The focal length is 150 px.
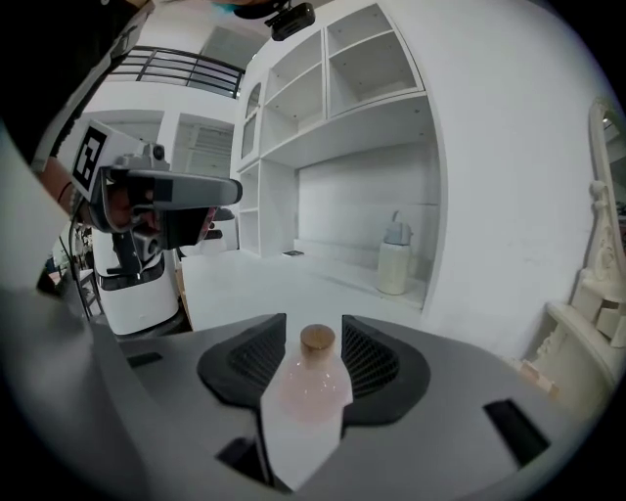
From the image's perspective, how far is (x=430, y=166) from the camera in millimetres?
406

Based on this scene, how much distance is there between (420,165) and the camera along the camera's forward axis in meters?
0.43

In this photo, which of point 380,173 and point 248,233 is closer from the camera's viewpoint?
point 380,173

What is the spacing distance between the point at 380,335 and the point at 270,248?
2.447 feet

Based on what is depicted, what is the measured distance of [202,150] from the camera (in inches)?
85.67

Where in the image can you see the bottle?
[311,384]

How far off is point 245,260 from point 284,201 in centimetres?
38.0

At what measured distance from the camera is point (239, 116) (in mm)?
1490

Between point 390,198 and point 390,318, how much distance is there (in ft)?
1.46

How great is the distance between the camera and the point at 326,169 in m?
0.71

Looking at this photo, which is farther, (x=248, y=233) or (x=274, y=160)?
(x=248, y=233)

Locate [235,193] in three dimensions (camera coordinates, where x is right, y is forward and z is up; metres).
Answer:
(-0.074, 0.124, 0.050)

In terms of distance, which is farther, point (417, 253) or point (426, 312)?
point (417, 253)

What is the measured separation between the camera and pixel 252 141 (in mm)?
666

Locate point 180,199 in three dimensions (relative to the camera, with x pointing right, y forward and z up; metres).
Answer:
(-0.110, 0.094, 0.039)

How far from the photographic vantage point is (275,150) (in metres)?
0.56

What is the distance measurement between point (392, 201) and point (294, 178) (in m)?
0.56

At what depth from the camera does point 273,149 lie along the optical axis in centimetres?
56.1
